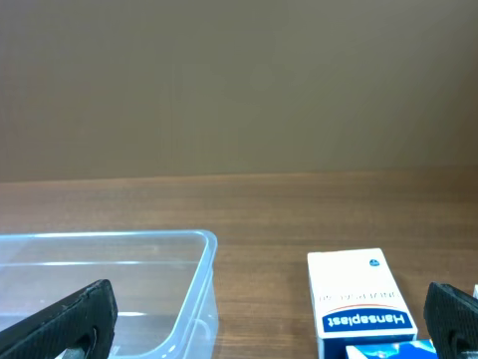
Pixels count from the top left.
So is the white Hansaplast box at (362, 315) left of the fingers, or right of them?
right
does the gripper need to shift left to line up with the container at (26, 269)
yes
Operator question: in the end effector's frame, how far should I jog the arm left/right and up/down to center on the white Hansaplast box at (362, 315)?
71mm to the right, 148mm down
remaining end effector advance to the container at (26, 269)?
178mm
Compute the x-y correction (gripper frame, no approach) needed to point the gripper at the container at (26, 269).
252mm to the left, 143mm down
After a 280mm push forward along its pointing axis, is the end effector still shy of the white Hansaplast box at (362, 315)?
no
